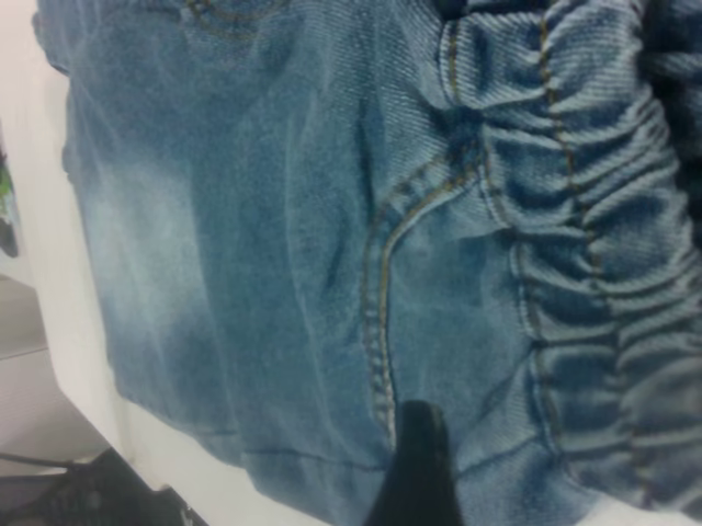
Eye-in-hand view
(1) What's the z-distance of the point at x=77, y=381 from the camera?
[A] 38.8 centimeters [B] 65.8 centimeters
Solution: B
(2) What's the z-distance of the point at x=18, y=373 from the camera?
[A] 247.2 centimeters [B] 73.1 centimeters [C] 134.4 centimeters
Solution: A
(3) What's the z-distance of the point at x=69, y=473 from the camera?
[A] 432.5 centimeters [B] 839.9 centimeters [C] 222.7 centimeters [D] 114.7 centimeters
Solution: C
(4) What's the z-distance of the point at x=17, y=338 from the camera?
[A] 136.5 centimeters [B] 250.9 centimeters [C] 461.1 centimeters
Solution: B
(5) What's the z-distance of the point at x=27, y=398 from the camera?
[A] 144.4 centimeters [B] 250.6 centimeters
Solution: B
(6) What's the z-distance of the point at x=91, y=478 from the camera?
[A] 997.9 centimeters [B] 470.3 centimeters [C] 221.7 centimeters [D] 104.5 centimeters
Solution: C
